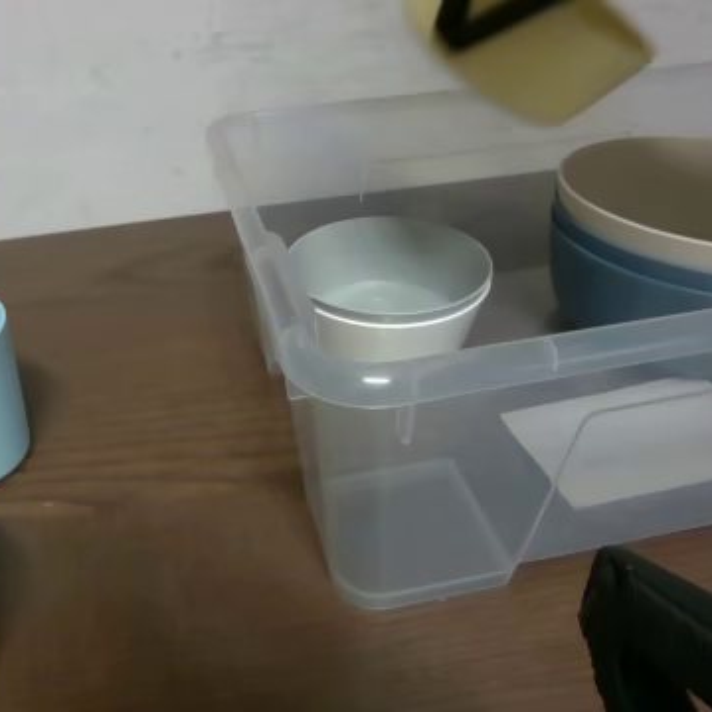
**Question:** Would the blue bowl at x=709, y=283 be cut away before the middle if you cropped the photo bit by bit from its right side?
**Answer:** Yes.

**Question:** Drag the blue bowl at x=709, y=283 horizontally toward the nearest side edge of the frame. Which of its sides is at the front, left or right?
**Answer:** Right.

